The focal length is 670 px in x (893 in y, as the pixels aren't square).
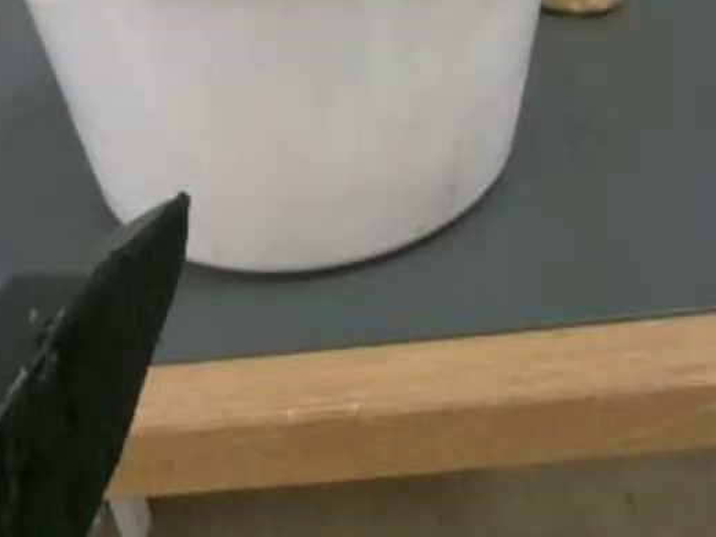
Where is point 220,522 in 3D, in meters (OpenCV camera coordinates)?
(-0.227, 0.319, 1.160)

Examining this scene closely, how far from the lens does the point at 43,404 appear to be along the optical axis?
85mm

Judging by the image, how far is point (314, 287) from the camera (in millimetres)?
243

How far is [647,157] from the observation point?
28.3 centimetres

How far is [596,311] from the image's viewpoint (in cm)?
22.3

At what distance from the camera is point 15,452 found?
0.263 ft

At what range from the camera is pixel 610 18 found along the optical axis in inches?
15.42

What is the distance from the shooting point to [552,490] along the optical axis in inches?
44.00

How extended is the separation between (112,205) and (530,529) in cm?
94.5

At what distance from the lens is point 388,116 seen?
214 mm

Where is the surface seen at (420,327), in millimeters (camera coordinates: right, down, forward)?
(21, 14, 226)

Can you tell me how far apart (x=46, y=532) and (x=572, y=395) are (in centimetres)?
16.0

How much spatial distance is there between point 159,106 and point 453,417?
0.117 metres

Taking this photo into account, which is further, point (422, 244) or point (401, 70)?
point (422, 244)

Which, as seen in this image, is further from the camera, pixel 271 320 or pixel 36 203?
pixel 36 203

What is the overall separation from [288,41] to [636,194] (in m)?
0.155

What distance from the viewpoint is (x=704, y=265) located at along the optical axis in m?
0.233

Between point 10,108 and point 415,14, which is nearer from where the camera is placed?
point 415,14

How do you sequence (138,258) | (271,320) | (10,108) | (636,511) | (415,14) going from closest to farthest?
(138,258), (415,14), (271,320), (10,108), (636,511)

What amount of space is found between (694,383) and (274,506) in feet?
3.403

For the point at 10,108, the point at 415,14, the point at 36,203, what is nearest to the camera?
the point at 415,14

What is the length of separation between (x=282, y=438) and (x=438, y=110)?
0.094m

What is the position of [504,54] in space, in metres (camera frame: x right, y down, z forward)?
(0.052, -0.057, 0.234)
